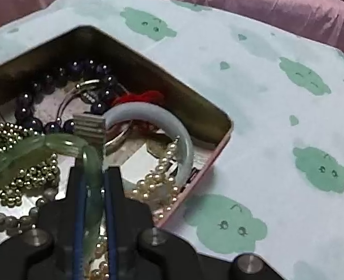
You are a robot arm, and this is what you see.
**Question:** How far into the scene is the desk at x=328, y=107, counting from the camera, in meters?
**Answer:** The desk at x=328, y=107 sits about 0.314 meters away.

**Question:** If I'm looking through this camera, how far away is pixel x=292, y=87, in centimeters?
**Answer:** Its depth is about 31.9 centimeters.

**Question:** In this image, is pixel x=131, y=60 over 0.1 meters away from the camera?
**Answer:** Yes.

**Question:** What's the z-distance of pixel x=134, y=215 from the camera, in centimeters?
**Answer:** Looks like 9.5 centimeters.

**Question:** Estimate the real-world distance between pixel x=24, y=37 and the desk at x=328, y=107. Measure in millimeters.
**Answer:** Straight line: 330 millimeters.

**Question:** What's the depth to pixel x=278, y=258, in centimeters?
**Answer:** It's about 20.7 centimeters away.

